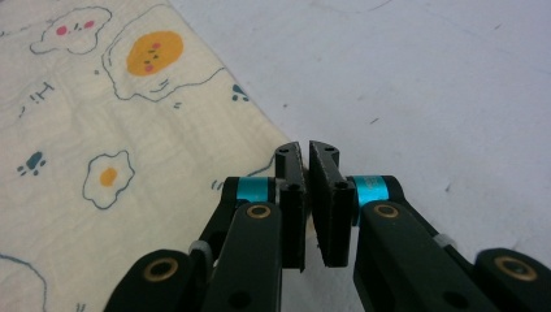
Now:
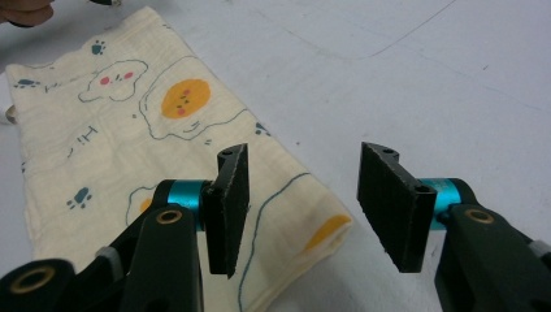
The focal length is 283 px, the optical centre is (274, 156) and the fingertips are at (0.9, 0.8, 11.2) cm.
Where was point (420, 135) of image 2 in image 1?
[420, 100]
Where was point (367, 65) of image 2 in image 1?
[366, 20]
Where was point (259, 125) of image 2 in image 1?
[237, 88]
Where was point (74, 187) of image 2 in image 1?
[26, 151]
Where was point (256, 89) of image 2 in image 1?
[240, 43]
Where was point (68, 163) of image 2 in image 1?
[19, 123]
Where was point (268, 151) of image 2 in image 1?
[246, 122]
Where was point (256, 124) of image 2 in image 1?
[234, 86]
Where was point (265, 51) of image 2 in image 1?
[251, 1]
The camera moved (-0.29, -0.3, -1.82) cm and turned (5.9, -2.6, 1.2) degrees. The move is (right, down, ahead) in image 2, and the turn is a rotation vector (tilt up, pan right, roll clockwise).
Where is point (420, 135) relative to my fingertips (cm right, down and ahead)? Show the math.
In image 1: (420, 100)
Lens distortion: small
Without the rotation = (420, 100) rotated by (-5.9, 2.6, -1.2) degrees = (433, 126)
Disparity in x = 433 - 420 = 13 px
Pixels from centre = 433 - 274 = 159 px
Depth = (focal length * move right - pixels from centre * move ahead) / disparity = (283 * (-0.29) - 159 * (-1.82)) / 13 = (-82.07 - (-289.38)) / 13 = 207.31 / 13 = 15.9 cm
Right of the camera = (x - centre x) * depth / focal length = (420 - 274) * 15.9 / 283 = 8.2 cm
Down from the camera = (y - centre y) * depth / focal length = (135 - 156) * 15.9 / 283 = -1.2 cm
From the fingertips = (right, down, depth) - fingertips = (8.2, -1.2, 15.9) - (0.9, 0.8, 11.2) = (7.3, -2.0, 4.7) cm
If I closed now, would that point be between the fingertips? no
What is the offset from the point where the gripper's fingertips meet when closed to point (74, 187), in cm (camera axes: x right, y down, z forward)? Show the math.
In image 1: (26, 151)
Lens distortion: small
Without the rotation = (26, 151) rotated by (-5.9, 2.6, -1.2) degrees = (47, 185)
Disparity in x = 47 - 74 = -27 px
Pixels from centre = 47 - 274 = -227 px
Depth = (focal length * move right - pixels from centre * move ahead) / disparity = (283 * (-0.29) - (-227) * (-1.82)) / (-27) = (-82.07 - 413.14) / (-27) = -495.21 / (-27) = 18.3 cm
Right of the camera ~ -13.1 cm
Down from the camera ~ 2.0 cm
From the fingertips = (right, down, depth) - fingertips = (-13.1, 2.0, 18.3) - (0.9, 0.8, 11.2) = (-14.0, 1.2, 7.1) cm
If I closed now, would that point be between the fingertips? no
